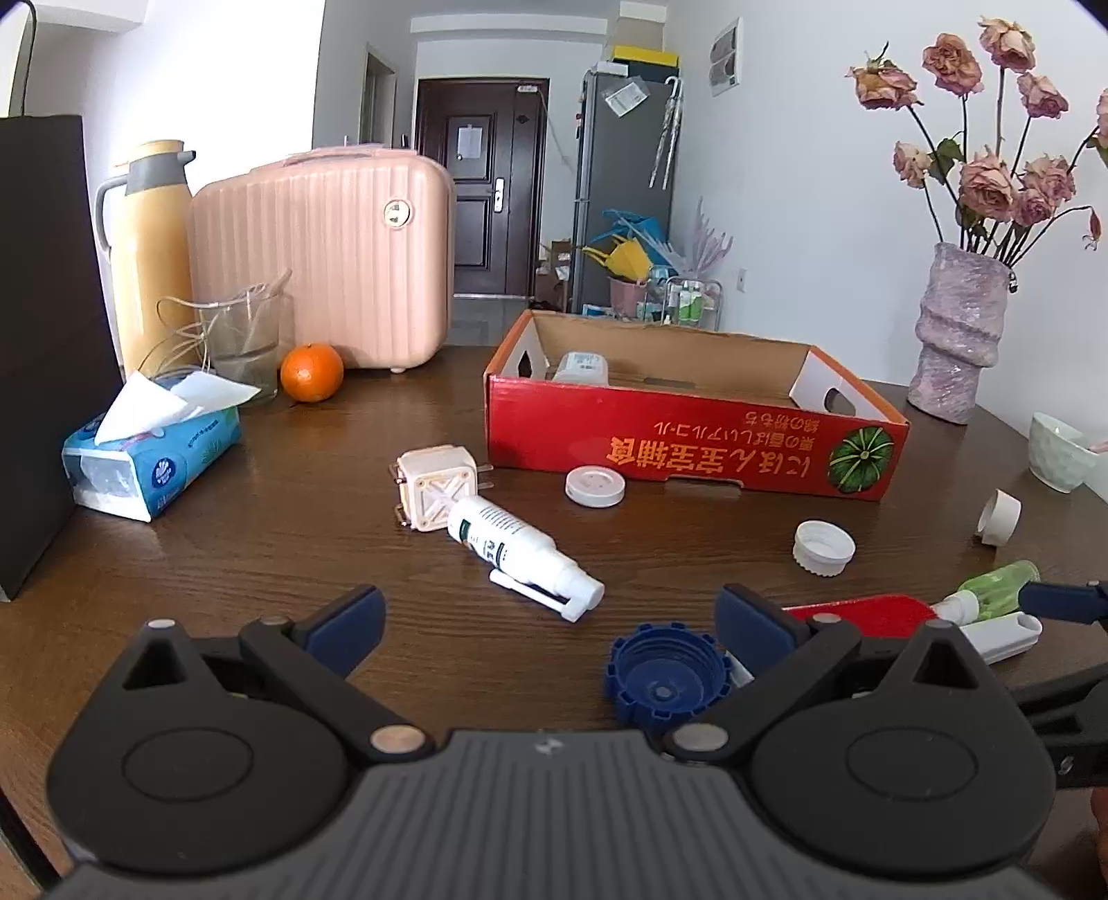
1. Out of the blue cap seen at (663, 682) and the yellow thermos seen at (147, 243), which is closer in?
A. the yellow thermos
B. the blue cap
B.
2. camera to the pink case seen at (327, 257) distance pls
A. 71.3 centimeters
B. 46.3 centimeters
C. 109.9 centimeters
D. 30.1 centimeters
B.
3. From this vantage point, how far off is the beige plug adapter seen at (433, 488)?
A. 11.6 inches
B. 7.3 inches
A.
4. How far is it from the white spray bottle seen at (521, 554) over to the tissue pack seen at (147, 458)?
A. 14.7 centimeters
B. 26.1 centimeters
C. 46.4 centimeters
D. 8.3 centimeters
B.
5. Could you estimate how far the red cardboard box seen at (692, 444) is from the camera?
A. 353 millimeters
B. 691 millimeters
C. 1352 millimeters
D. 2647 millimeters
A.
